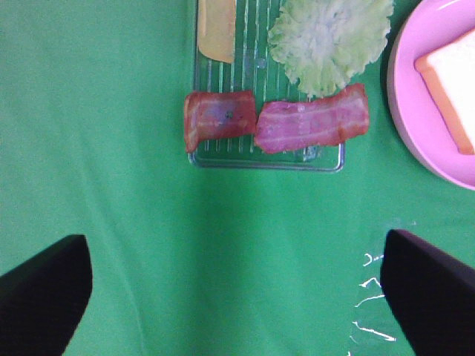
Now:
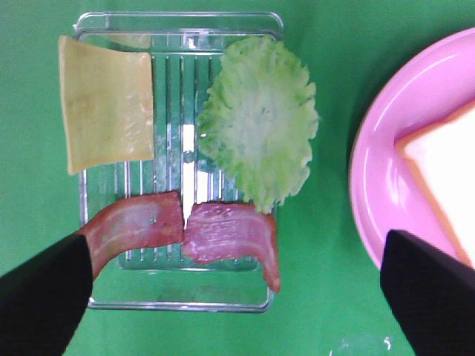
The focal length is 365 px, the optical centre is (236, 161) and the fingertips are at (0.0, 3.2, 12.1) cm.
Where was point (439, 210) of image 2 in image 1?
[450, 106]
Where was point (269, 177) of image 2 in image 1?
[343, 61]
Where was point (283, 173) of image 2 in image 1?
[361, 50]
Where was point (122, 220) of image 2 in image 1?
[206, 111]
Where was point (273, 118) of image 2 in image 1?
[347, 16]
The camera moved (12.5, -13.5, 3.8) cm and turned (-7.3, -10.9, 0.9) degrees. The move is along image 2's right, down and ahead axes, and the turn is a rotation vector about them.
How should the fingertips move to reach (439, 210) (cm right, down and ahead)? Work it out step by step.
Match in image 1: (450, 106)
Lens distortion: small
Without the rotation = (450, 106) rotated by (7.3, 10.9, -0.9) degrees = (564, 40)
Shift in y = 40 - 210 = -170 px
Pixels from centre = 40 - 161 = -121 px
Depth = (focal length * move down - pixels from centre * move ahead) / shift = (365 * (-13.5) - (-121) * 3.8) / (-170) = (-4927.5 - (-459.8)) / (-170) = -4467.7 / (-170) = 26.3 cm
Right of the camera = (x - centre x) * depth / focal length = (439 - 236) * 26.3 / 365 = 14.6 cm
Down from the camera = (y - centre y) * depth / focal length = (210 - 161) * 26.3 / 365 = 3.5 cm
Offset = (right, down, depth) - fingertips = (14.6, 3.5, 26.3) - (0.0, 3.2, 12.1) = (14.6, 0.3, 14.2) cm
Between the fingers? no
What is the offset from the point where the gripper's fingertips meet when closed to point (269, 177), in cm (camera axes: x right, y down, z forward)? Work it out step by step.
Match in image 1: (343, 61)
Lens distortion: small
Without the rotation = (343, 61) rotated by (7.3, 10.9, -0.9) degrees = (429, -4)
Shift in y = -4 - 177 = -181 px
Pixels from centre = -4 - 161 = -165 px
Depth = (focal length * move down - pixels from centre * move ahead) / shift = (365 * (-13.5) - (-165) * 3.8) / (-181) = (-4927.5 - (-627)) / (-181) = -4300.5 / (-181) = 23.8 cm
Right of the camera = (x - centre x) * depth / focal length = (269 - 236) * 23.8 / 365 = 2.2 cm
Down from the camera = (y - centre y) * depth / focal length = (177 - 161) * 23.8 / 365 = 1.0 cm
Offset = (right, down, depth) - fingertips = (2.2, 1.0, 23.8) - (0.0, 3.2, 12.1) = (2.2, -2.2, 11.7) cm
Between the fingers? no
